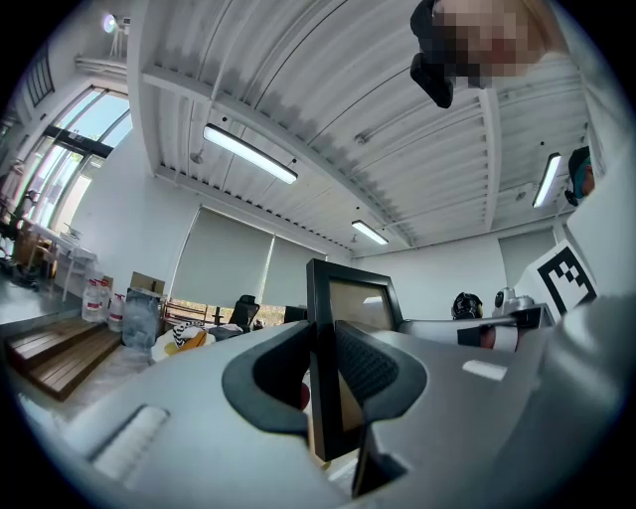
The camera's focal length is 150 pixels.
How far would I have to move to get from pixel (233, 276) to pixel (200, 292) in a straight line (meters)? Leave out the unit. 0.67
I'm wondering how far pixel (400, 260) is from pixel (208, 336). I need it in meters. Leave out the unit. 4.25
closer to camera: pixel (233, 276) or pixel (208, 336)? pixel (208, 336)
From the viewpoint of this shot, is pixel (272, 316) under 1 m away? no
